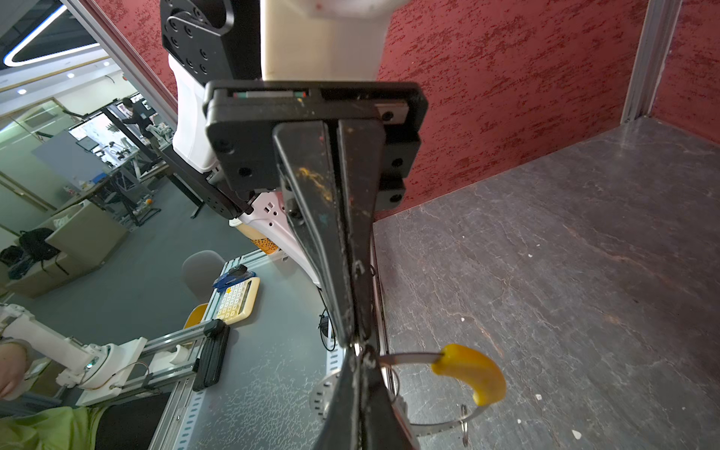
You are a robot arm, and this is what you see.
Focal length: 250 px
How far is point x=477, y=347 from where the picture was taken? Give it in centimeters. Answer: 43.6 cm
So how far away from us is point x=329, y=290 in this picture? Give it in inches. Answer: 3.7 in
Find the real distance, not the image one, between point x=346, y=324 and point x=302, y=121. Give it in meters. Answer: 0.074 m
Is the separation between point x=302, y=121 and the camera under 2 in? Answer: Nope
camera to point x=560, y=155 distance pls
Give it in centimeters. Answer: 63.6 cm
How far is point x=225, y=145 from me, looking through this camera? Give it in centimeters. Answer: 10.4 cm
